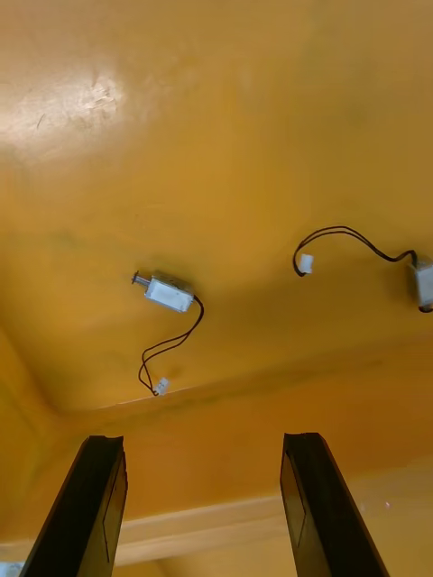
distance from camera to the yellow bin near column 225, row 109? In centimetres, please. Answer in a sentence. The depth is 14.0 cm.
At what distance from the camera does point column 161, row 394 appear? In centimetres, please. Tell me briefly. Looks like 19.9 cm.
What is the depth value of point column 166, row 197? In centimetres, please. Tell me briefly. Roughly 15.4 cm.
please estimate depth for point column 261, row 459
In centimetres, please. Tell me briefly. 15.4 cm from the camera.
Work out whether point column 249, row 510 or point column 70, row 531 is the more distant one. Answer in a sentence. Point column 249, row 510, it's more distant.
Tell me the distance from the viewpoint to point column 369, row 126. In centimetres, please. Tell me briefly. About 14.3 cm from the camera.
Tell me the distance from the camera to point column 103, row 207. In centimetres, please. Answer in a sentence. I'd estimate 15.5 cm.
